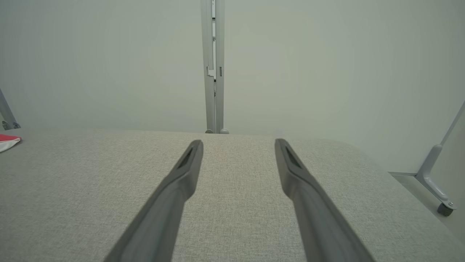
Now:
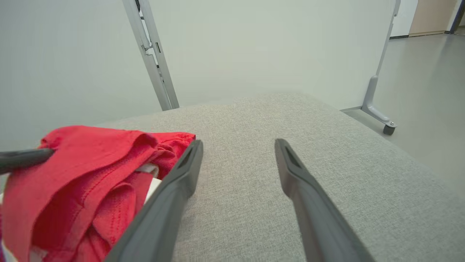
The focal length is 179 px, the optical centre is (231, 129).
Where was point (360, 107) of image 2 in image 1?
[414, 175]
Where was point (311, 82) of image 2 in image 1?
[364, 136]
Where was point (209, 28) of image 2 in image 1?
[271, 63]
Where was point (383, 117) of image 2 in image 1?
[441, 193]
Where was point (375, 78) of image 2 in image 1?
[439, 148]
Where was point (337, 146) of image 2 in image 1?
[402, 237]
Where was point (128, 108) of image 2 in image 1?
[177, 118]
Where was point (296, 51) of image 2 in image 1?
[355, 101]
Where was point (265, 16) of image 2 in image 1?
[330, 62]
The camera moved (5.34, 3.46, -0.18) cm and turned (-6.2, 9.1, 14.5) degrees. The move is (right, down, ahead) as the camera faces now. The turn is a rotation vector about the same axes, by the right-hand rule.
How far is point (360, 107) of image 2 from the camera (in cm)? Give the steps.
Same point in image 1: (414, 175)
Lens distortion: too large to triangulate
Depth by eye ≈ 98.0 cm
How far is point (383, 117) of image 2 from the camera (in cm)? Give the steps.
Same point in image 1: (441, 193)
Lens distortion: too large to triangulate
Depth by eye ≈ 88.2 cm
